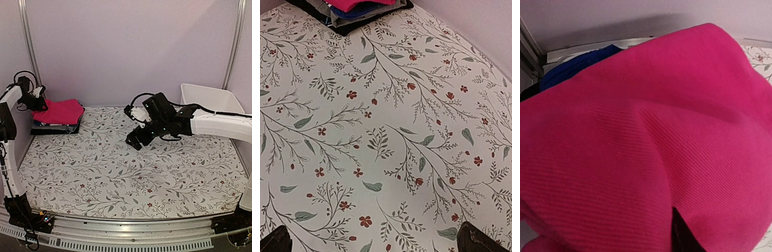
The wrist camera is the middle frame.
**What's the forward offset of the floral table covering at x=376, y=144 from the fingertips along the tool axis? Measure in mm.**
194 millimeters

